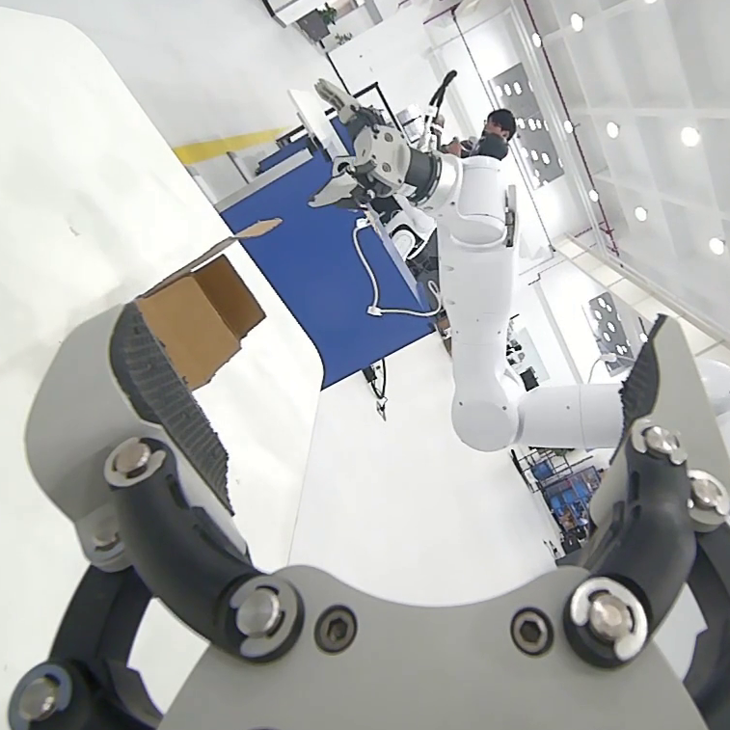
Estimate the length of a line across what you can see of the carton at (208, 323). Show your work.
Physical size ≈ 7.5 cm
Opposite edges: (176, 274), (231, 358)
Apparent size = √((231 - 176)² + (358 - 274)²) = 100 px
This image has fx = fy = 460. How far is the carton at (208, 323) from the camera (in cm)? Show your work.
Depth = focal length · physical size / apparent size = 460 · 7.5 / 100 = 34.5 cm
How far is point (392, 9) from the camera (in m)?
5.960
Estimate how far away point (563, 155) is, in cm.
648.4
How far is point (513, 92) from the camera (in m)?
6.245
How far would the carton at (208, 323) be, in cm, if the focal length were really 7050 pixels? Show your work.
Depth = focal length · physical size / apparent size = 7050 · 7.5 / 100 = 528.8 cm
